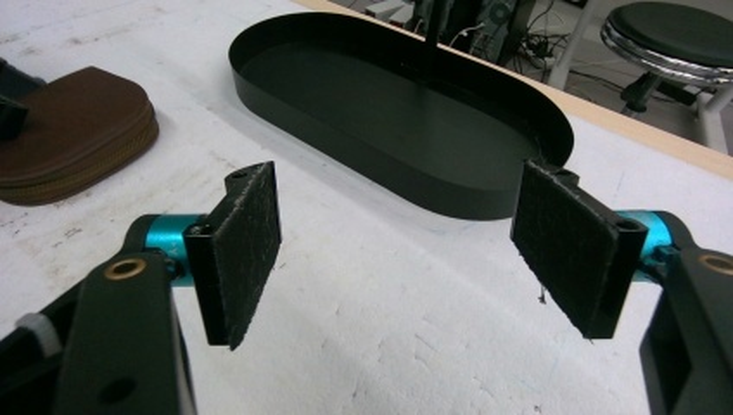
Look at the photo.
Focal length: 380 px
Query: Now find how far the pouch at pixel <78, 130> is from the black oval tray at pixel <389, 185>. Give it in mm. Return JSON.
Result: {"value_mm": 206}
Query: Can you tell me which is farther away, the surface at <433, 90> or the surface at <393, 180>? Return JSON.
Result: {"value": "surface at <433, 90>"}
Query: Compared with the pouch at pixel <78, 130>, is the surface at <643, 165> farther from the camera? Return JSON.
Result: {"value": true}
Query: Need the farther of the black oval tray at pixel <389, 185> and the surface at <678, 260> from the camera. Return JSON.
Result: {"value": "black oval tray at pixel <389, 185>"}
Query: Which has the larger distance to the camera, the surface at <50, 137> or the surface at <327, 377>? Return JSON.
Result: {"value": "surface at <50, 137>"}
